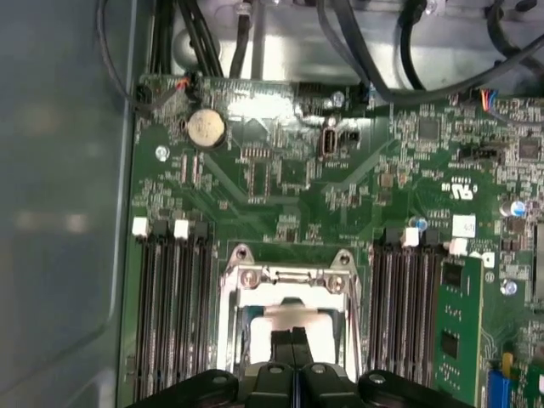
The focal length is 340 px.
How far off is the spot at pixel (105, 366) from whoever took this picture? The depth is 17.0 centimetres.
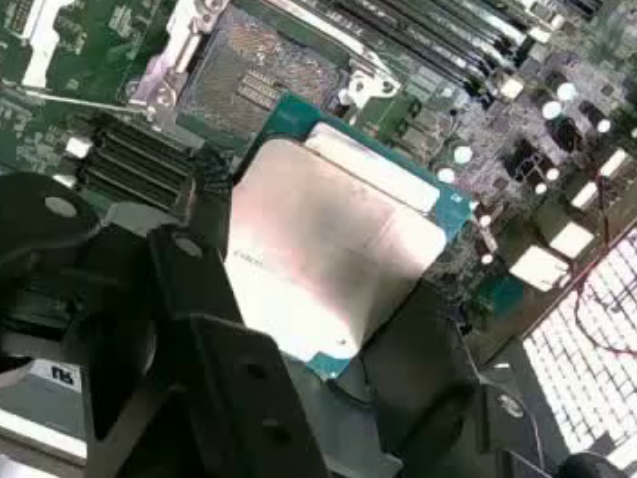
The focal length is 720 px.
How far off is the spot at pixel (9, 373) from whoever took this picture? The depth is 10.1 centimetres.
